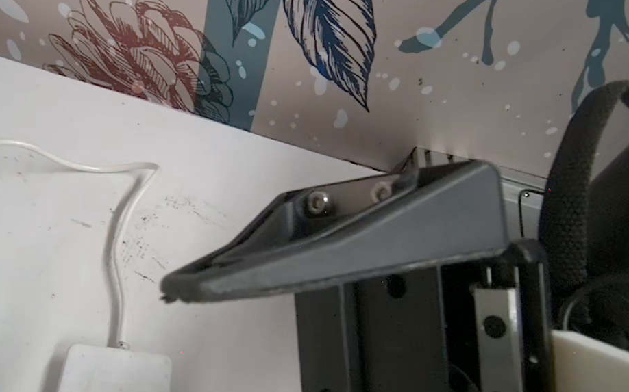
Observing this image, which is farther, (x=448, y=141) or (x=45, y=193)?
(x=448, y=141)

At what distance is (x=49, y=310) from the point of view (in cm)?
33.9

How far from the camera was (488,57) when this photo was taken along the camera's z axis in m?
0.60

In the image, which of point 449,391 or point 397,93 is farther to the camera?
point 397,93

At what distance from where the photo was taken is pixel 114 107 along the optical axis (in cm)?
55.0

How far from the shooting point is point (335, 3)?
56.2cm

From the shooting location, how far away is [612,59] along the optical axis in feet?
1.99

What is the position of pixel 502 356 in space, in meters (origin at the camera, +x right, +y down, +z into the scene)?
(0.048, 0.041, 0.139)

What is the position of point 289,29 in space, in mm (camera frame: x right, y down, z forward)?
(-37, -183, 580)

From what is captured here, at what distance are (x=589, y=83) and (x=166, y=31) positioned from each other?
48.6 centimetres

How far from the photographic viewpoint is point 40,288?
13.73 inches

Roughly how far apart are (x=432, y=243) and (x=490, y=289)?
0.129 ft

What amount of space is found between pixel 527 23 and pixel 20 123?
0.56 metres

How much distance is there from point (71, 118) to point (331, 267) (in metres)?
0.52

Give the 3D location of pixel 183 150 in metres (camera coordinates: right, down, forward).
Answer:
(-0.156, -0.052, 0.536)

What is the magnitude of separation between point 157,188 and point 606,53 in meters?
0.49

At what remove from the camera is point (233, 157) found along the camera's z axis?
1.814 ft

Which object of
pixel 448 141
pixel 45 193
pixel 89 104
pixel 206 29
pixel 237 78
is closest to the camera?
pixel 45 193

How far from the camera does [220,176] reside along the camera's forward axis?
0.52 meters

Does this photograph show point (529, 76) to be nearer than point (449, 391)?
No

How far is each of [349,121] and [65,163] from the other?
0.37 metres

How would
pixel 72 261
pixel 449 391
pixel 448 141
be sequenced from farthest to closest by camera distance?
pixel 448 141 > pixel 72 261 > pixel 449 391

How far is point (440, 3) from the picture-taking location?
0.56 meters
